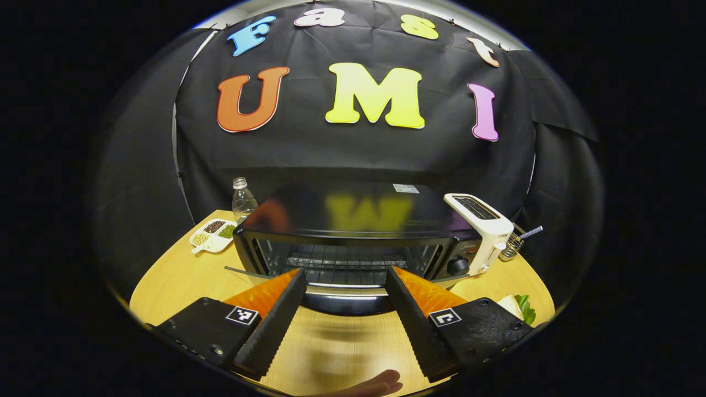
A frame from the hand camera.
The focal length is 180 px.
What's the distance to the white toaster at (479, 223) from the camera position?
Around 10.5in.

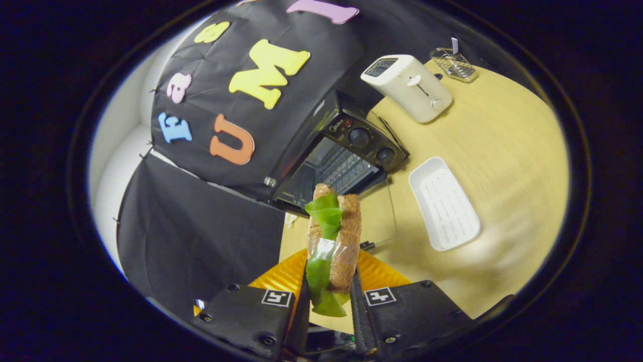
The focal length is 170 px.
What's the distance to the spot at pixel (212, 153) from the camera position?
Around 31.7in.

